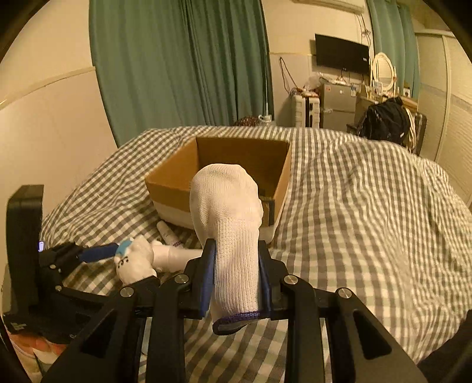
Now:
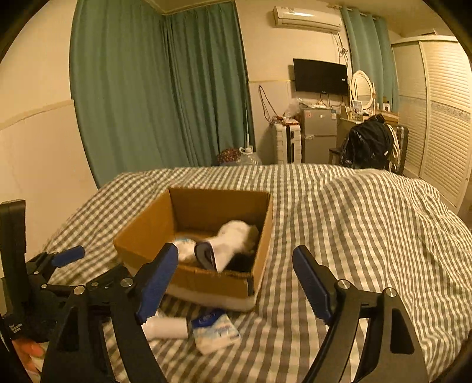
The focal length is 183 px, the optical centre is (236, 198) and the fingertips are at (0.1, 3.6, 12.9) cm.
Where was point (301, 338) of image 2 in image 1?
[318, 258]
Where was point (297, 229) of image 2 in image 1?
[313, 181]
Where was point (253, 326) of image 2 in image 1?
[273, 254]
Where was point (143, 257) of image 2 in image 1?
[175, 188]
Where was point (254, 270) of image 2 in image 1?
[275, 196]
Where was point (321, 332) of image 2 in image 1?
[336, 252]
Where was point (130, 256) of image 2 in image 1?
[160, 192]
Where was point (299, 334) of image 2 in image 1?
[316, 255]
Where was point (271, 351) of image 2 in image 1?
[291, 269]
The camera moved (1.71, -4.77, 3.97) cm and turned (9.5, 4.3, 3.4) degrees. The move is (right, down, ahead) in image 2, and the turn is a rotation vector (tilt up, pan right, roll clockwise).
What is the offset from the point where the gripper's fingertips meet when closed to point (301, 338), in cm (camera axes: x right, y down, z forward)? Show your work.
In image 1: (318, 258)
Lens distortion: too large to triangulate
Estimated depth: about 13.1 cm
Right of the camera: about 6.4 cm
Down from the camera: about 13.7 cm
Offset = (right, down, depth) - fingertips = (6.4, 13.7, 13.1) - (0.1, 3.6, 12.9) = (6.3, 10.1, 0.2) cm
Between the fingers? no
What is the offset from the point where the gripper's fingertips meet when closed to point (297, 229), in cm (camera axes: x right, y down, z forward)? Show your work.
In image 1: (313, 181)
Lens distortion: too large to triangulate
Estimated depth: about 34.8 cm
Right of the camera: about 12.3 cm
Down from the camera: about 6.4 cm
Offset = (right, down, depth) - fingertips = (12.3, 6.4, 34.8) - (0.1, 3.6, 12.9) = (12.2, 2.8, 21.9) cm
Between the fingers? no
